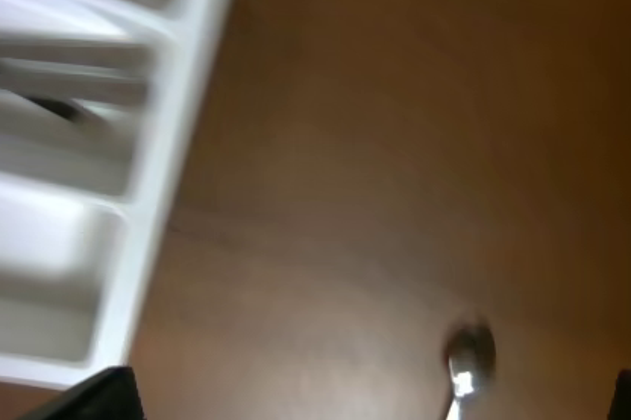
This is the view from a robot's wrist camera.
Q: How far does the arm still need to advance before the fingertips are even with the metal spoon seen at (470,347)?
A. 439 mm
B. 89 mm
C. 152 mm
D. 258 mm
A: D.
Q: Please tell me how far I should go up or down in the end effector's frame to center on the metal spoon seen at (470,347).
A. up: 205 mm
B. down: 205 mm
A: B.
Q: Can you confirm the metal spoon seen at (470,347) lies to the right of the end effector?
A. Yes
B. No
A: A.
